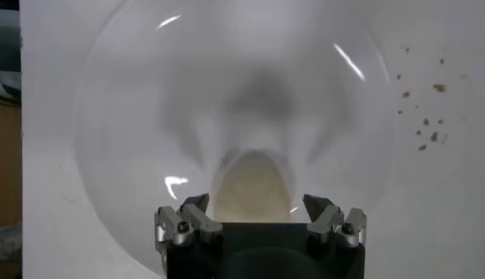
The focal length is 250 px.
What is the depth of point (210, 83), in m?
0.256
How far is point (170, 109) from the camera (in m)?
0.254
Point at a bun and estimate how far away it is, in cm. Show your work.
Position in the image: (250, 186)
Edge pixels: (219, 186), (286, 187)
Size in the image = √((286 - 219)² + (187 - 186)²) = 67 px
Real size ≈ 7.3 cm
Depth = focal length × real size / size in the image = 250 × 7.3 / 67 = 27.2 cm
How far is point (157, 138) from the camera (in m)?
0.254
